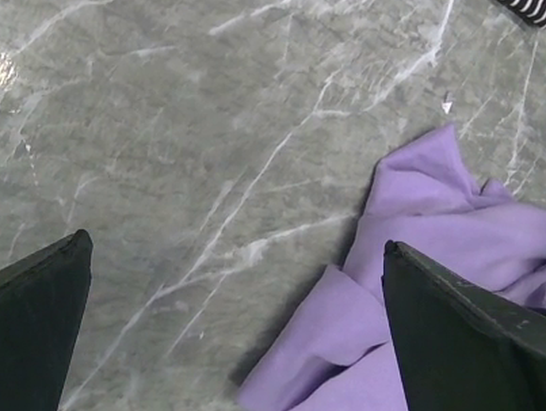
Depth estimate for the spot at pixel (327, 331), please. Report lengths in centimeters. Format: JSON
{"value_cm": 30}
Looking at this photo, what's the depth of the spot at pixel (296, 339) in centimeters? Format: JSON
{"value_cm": 30}
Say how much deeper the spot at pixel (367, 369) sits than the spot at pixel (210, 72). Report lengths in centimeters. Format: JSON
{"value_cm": 6}
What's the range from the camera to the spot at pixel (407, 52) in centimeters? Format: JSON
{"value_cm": 37}
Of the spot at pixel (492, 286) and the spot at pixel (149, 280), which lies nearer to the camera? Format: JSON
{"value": "spot at pixel (149, 280)"}
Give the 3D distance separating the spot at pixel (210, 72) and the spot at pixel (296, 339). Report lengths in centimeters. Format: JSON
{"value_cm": 16}
